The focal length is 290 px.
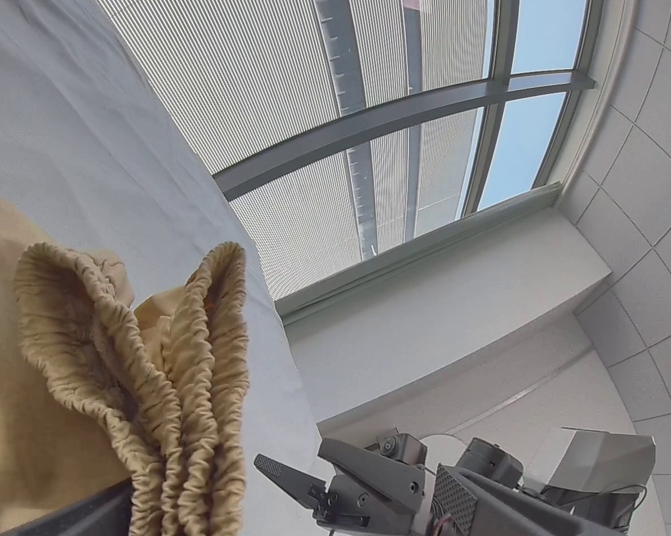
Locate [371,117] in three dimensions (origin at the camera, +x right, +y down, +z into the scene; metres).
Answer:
(0.186, -0.735, 1.397)

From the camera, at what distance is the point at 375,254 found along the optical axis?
2.146 m

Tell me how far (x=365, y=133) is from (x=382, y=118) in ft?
0.401

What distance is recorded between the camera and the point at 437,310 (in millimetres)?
2031

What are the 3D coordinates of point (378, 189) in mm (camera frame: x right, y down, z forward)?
(257, -464, 1739)

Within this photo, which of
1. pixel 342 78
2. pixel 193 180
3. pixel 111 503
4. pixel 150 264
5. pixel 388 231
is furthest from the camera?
pixel 388 231

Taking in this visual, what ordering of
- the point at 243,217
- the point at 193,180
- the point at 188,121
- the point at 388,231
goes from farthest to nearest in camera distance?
the point at 388,231 > the point at 243,217 > the point at 188,121 > the point at 193,180

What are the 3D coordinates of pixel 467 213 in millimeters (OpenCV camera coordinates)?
(1070, -469, 2342)

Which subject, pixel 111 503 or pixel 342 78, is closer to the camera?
pixel 111 503

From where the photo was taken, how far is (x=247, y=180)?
1300 mm

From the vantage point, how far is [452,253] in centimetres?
222.9

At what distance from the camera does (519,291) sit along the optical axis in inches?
80.26

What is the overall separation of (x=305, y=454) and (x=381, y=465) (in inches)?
21.92

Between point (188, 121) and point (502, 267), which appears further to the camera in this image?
point (502, 267)

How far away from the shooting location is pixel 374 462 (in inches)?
5.54

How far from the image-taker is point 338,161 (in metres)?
1.483

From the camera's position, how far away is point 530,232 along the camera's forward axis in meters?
2.284

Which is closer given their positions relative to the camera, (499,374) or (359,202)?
(359,202)

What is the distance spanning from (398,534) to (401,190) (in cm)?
185.0

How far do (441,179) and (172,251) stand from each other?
6.198 ft

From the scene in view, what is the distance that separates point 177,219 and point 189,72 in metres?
0.810

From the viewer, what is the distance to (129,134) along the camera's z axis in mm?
436

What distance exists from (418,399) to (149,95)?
2607mm
